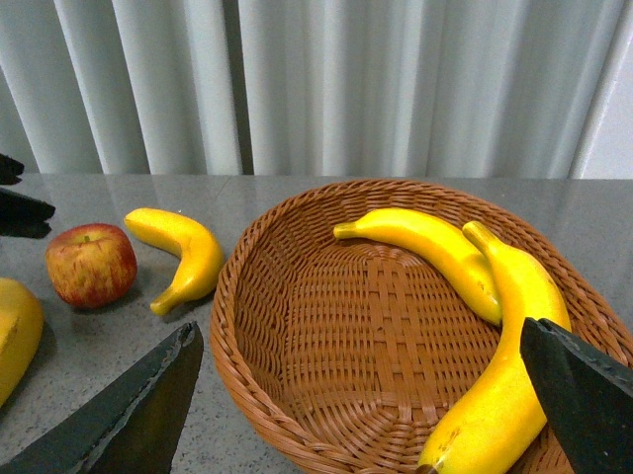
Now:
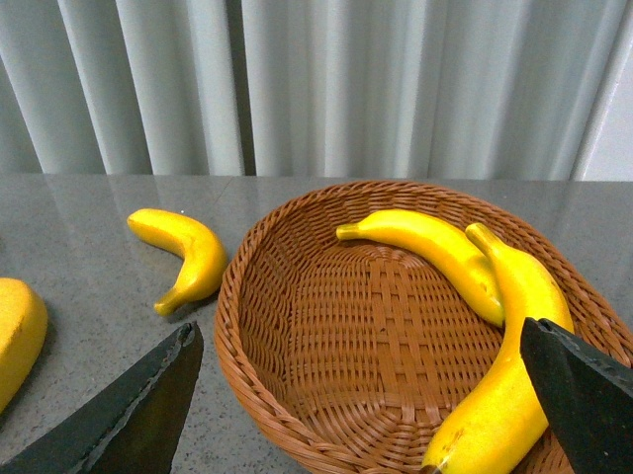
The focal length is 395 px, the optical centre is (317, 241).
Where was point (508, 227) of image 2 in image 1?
[506, 225]
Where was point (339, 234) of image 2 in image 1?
[337, 233]
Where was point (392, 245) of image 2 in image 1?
[389, 244]
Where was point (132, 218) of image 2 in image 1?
[128, 218]
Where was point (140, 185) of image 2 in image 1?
[138, 184]
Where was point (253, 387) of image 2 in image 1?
[248, 387]
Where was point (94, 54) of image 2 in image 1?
[91, 53]
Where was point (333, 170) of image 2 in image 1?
[331, 169]
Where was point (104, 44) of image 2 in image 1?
[101, 44]
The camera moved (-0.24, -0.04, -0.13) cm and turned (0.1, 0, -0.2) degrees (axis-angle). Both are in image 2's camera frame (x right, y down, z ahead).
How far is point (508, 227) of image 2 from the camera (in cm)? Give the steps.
Match in image 1: (506, 225)
Lens distortion: small
Without the rotation = (506, 225) rotated by (-0.1, 0, 0.2) degrees = (506, 226)
Shift in x = 506 - 508 = -2 px, too small to triangulate
Depth by eye ~ 35.0 cm
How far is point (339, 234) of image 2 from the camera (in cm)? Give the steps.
Match in image 1: (337, 233)
Lens distortion: small
Without the rotation = (337, 233) rotated by (-0.1, 0, 0.2) degrees = (337, 234)
Shift in x = 337 - 339 = -2 px, too small to triangulate
Depth by eye ~ 39.9 cm
